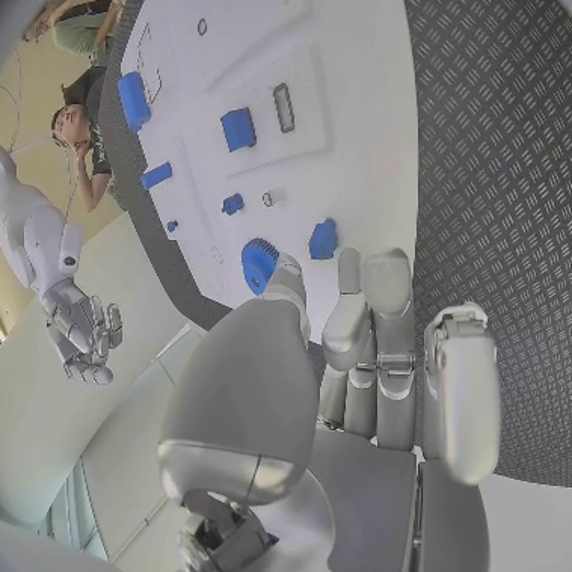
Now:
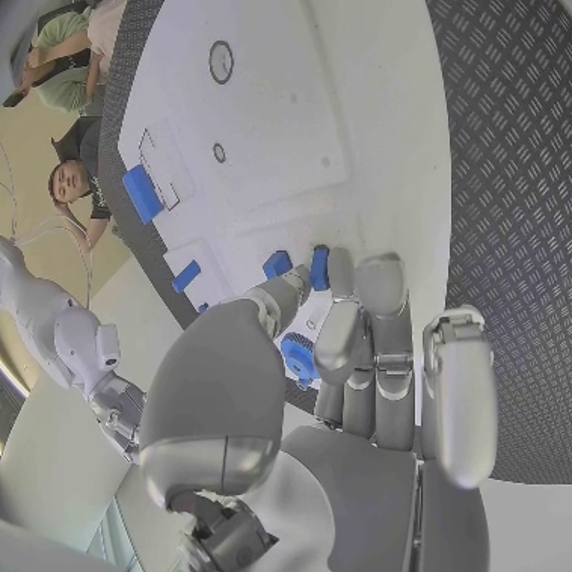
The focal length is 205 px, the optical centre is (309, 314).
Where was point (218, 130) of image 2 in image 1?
[205, 7]
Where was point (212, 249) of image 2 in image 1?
[185, 146]
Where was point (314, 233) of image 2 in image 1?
[276, 77]
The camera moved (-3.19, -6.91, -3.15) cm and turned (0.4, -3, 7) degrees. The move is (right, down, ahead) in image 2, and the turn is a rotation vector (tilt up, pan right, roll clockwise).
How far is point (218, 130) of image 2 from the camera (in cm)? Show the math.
Same point in image 1: (205, 7)
Lens distortion: too large to triangulate
Depth ≈ 10.7 cm
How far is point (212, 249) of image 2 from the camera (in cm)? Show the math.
Same point in image 1: (185, 146)
Lens distortion: too large to triangulate
Depth ≈ 20.7 cm
